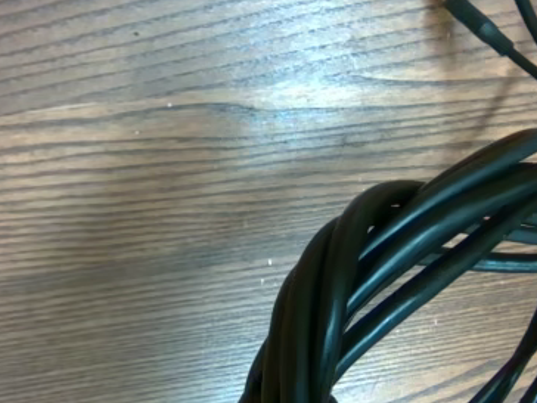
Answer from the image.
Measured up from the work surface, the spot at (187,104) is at 0.000 m.
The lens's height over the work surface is 0.233 m.
